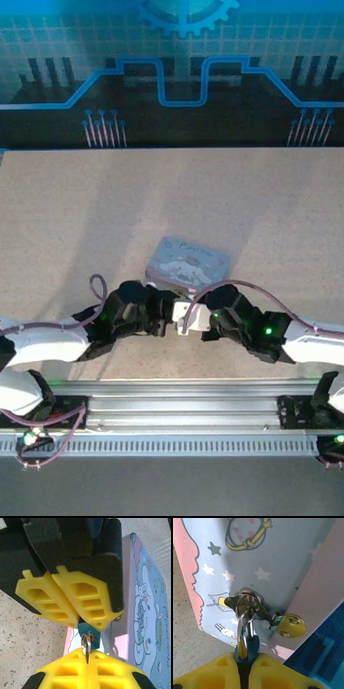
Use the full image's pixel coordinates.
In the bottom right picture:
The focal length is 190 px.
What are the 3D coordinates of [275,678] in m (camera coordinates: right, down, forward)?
(0.006, 0.029, 0.072)

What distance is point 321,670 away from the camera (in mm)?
670

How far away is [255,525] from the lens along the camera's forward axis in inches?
2.43

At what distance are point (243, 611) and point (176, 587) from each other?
0.078m

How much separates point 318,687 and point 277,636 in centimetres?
3.9

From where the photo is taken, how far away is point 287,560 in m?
0.066

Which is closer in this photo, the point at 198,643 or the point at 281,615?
the point at 281,615

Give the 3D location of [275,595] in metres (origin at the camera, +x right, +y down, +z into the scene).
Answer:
(0.007, -0.004, 0.081)

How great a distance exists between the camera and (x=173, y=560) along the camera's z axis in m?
0.119

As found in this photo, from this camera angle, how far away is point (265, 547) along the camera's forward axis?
66mm

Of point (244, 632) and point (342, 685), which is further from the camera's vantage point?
point (342, 685)

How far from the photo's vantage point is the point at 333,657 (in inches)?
26.75

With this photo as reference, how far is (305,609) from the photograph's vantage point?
0.080 metres

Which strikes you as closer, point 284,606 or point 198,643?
point 284,606

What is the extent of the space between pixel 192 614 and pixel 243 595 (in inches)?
4.60

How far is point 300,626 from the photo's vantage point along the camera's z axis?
0.288 feet

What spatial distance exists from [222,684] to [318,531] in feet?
0.208

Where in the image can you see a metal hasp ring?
[244, 599]
